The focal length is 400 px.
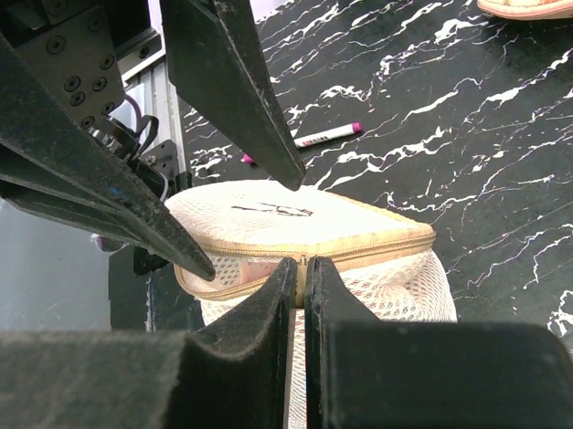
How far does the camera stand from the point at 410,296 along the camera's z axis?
0.18 meters

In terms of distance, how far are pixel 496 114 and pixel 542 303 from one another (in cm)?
18.1

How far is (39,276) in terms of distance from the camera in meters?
0.57

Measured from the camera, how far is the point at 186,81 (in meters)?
0.17

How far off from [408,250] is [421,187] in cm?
19.7

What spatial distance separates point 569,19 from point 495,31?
67 mm

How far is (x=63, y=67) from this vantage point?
138 mm

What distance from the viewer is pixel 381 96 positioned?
43.1cm

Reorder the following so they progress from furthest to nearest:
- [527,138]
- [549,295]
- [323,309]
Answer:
1. [527,138]
2. [549,295]
3. [323,309]

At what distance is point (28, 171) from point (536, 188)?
32.9 cm

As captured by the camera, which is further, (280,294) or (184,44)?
(184,44)

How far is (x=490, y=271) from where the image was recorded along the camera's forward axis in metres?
0.29

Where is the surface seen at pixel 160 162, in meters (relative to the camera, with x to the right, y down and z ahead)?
(-0.171, -0.072, 0.562)

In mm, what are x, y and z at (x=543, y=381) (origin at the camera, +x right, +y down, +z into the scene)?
(20, 13, 29)

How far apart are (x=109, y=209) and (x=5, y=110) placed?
0.142 ft

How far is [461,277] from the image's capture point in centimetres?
29.6

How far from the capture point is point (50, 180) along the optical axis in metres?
0.13

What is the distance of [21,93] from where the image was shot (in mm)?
100

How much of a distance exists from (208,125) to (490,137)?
364 millimetres

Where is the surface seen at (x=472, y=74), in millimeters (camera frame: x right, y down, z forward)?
(188, -143, 385)

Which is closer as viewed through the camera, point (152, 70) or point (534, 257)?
point (534, 257)

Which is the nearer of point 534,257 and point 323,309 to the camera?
point 323,309

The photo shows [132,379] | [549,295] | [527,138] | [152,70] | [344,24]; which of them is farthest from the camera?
[152,70]
